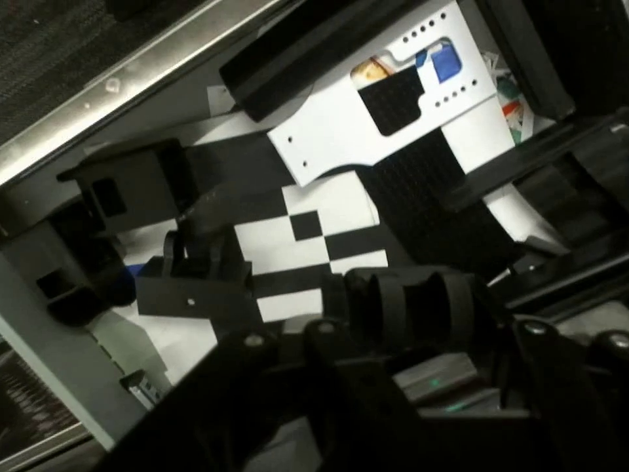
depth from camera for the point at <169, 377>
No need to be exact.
Its depth is about 0.40 m.
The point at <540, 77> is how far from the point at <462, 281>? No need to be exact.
Approximately 0.18 m.
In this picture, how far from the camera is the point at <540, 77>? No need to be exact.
The point at <540, 77> sits about 0.28 m away.
